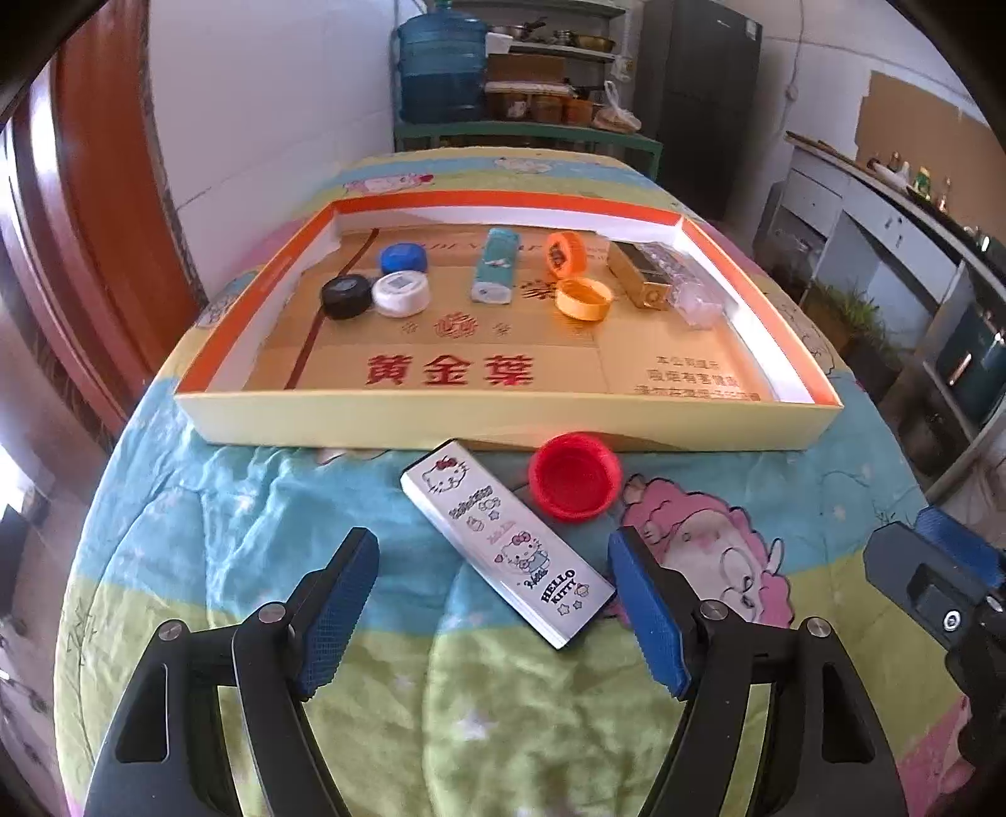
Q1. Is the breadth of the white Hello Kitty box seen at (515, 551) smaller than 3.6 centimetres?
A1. Yes.

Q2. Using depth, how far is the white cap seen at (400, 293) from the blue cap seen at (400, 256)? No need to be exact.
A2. 2 inches.

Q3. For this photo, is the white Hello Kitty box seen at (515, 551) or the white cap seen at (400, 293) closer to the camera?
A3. The white Hello Kitty box.

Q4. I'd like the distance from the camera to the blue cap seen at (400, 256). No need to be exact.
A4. 8 inches.

